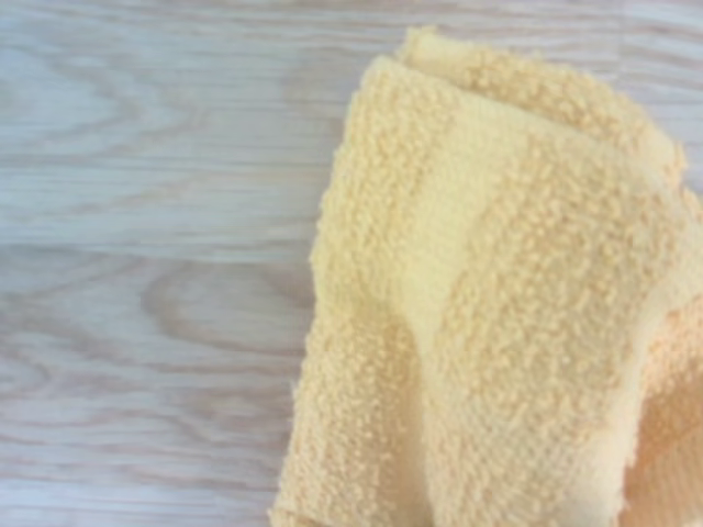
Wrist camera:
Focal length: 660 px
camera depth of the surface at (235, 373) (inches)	6.0
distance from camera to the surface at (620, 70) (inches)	6.5
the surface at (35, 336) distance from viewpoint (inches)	5.9
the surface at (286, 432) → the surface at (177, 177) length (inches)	2.5
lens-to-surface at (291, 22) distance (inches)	6.2
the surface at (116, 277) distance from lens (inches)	6.0
